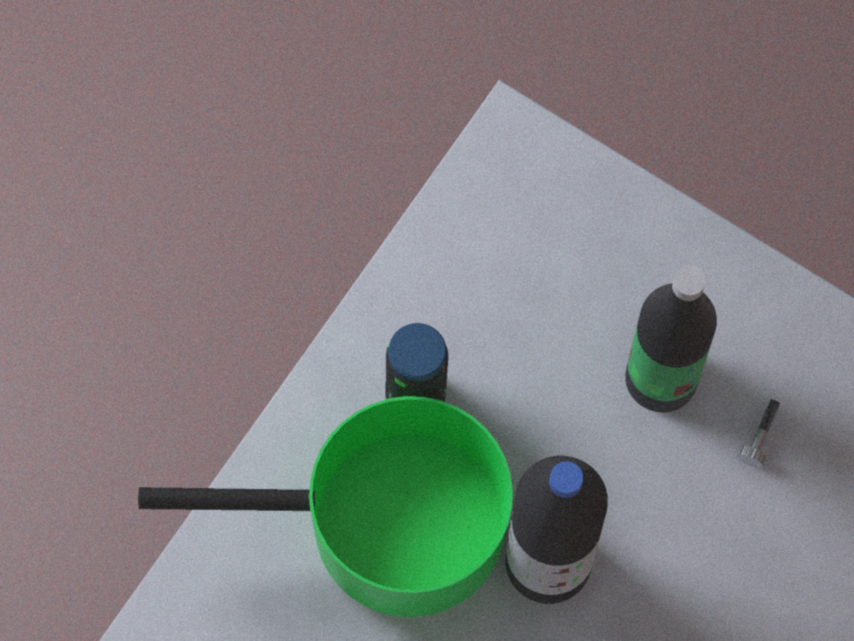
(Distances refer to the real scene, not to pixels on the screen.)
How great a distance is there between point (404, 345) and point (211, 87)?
1.139m

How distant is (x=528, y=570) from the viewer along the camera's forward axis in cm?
302.2

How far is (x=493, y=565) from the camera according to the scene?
3108 millimetres

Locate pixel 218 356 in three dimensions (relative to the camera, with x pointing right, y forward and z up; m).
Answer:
(-0.269, 3.983, -0.046)

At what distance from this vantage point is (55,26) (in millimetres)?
4129

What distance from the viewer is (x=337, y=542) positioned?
3133mm

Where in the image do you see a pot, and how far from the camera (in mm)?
(392, 505), 3147 mm

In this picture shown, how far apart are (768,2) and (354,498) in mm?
1293

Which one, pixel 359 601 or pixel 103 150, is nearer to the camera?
pixel 359 601

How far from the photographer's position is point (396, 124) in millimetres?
4091

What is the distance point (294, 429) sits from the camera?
3175mm

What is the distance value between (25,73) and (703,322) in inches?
55.59

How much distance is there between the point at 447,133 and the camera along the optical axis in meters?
4.088

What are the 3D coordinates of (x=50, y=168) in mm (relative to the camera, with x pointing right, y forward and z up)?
(-495, 4063, 199)

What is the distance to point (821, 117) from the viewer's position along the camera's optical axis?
13.465 ft

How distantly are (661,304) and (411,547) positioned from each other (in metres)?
0.375

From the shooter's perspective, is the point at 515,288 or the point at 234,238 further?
the point at 234,238
